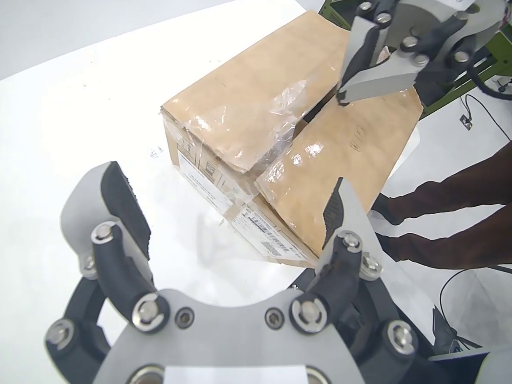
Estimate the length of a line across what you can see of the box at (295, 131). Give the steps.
Physical size ≈ 23.7 cm
Edge pixels: (224, 63), (370, 203)
Apparent size = √((370 − 224)² + (203 − 63)²) = 202 px
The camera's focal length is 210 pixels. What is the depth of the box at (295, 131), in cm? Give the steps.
Distance from the camera = focal length × physical size / apparent size = 210 × 23.7 / 202 = 24.6 cm
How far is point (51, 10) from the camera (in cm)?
127.7
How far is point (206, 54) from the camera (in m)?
0.48
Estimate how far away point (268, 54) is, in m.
0.28
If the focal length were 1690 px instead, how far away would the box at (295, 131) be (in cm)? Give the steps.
Distance from the camera = focal length × physical size / apparent size = 1690 × 23.7 / 202 = 198.3 cm
